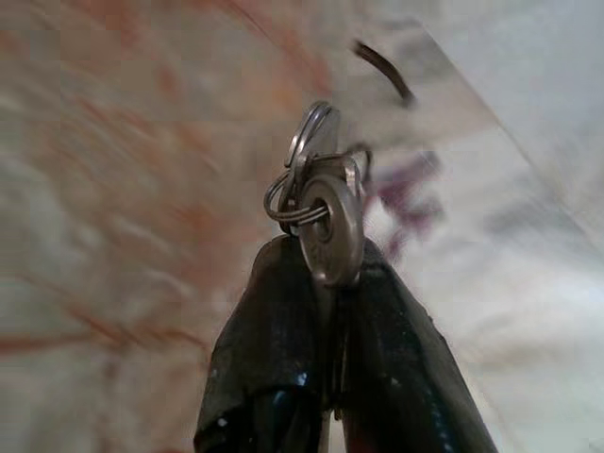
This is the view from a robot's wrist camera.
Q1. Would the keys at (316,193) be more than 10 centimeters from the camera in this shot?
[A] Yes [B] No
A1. [B]

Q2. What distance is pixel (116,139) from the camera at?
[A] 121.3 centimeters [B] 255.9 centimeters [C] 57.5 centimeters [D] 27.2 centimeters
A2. [D]

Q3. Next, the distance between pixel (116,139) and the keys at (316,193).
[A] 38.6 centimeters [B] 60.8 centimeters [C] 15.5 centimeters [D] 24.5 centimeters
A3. [D]

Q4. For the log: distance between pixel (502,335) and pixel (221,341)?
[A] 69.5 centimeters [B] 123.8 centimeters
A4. [A]

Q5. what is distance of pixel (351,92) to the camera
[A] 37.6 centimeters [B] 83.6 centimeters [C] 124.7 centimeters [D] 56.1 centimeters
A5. [B]

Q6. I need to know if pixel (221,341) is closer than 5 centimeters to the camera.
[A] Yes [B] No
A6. [B]

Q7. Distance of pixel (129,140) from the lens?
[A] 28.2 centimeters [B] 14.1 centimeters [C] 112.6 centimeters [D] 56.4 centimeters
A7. [A]

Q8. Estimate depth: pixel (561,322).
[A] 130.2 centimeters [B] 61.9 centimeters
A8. [B]

